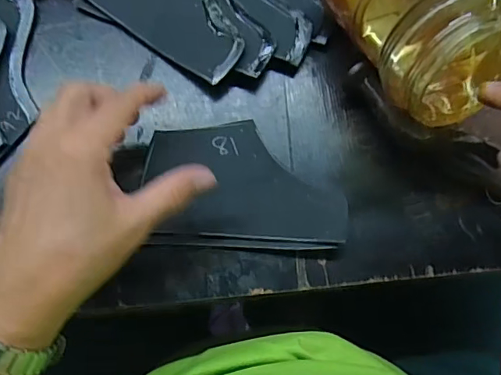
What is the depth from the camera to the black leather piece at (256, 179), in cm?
33.7
